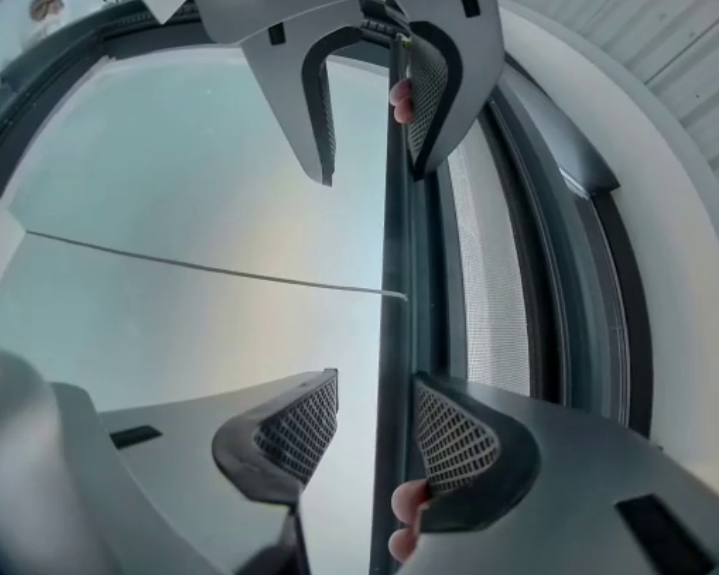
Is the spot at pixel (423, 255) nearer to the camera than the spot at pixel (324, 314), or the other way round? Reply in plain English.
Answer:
Between the spot at pixel (324, 314) and the spot at pixel (423, 255), the one closer to the camera is the spot at pixel (423, 255).
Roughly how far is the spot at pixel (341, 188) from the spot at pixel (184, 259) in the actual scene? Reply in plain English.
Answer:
As the crow flies, the spot at pixel (341, 188) to the spot at pixel (184, 259) is 15.3 centimeters.
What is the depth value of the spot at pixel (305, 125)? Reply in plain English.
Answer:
From where the picture was taken, the spot at pixel (305, 125) is about 9.5 centimeters away.
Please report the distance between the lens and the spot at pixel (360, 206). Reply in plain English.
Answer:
The spot at pixel (360, 206) has a depth from the camera of 19.7 centimeters.
